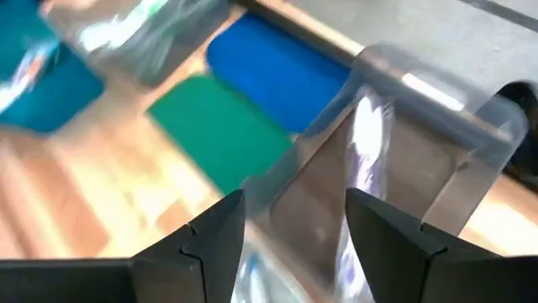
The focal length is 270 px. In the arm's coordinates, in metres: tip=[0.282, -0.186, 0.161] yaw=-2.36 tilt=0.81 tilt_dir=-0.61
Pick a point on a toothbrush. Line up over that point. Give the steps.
Toothbrush: pixel (365, 144)
Spot straight below the gripper: (318, 243)
Offset right in the image ~ 0.052 m
Offset up in the image ~ 0.089 m
Image right, in the arm's axes = (cos(yaw), sin(yaw)) = (cos(-2.36), sin(-2.36)) = (-0.710, -0.704)
Image up, in the arm's axes = (-sin(yaw), cos(yaw)) = (0.704, -0.710)
Move = offset right * image right + offset up * image up = 0.052 * (-0.710, -0.704) + 0.089 * (0.704, -0.710) = (0.026, -0.100) m
Goal = tip + move = (0.282, -0.186) + (0.026, -0.100) = (0.308, -0.286) m
Distance to move = sqrt(0.026**2 + (-0.100)**2) = 0.103 m
Lined up to begin with (within 0.02 m)? 0.103 >= 0.02, so no
